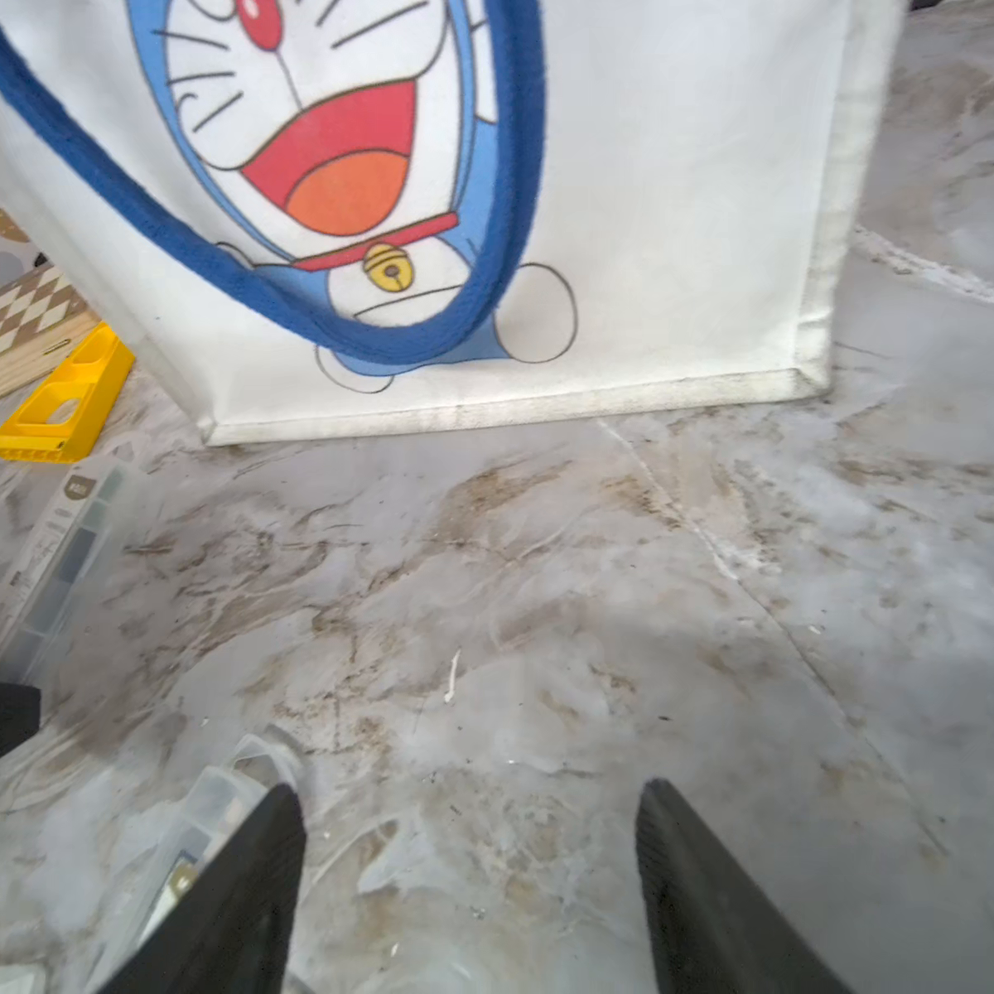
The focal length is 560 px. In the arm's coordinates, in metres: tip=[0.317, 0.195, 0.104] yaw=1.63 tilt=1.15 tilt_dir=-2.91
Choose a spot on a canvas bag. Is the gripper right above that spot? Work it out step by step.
Canvas bag: at (392, 215)
Going straight down, the gripper lands at: (577, 869)
Offset right in the image: about -0.025 m
Offset up in the image: about 0.170 m
Image right, in the arm's axes = (cos(yaw), sin(yaw)) = (cos(1.63), sin(1.63)) = (-0.059, 0.998)
Image up, in the arm's axes = (-sin(yaw), cos(yaw)) = (-0.998, -0.059)
Move = offset right * image right + offset up * image up = -0.025 * (-0.059, 0.998) + 0.170 * (-0.998, -0.059) = (-0.168, -0.035) m
Target = tip + move = (0.317, 0.195) + (-0.168, -0.035) = (0.149, 0.160) m
Distance to move = sqrt((-0.168)^2 + (-0.035)^2) = 0.172 m
Lined up (within 0.02 m)? 0.172 >= 0.02, so no
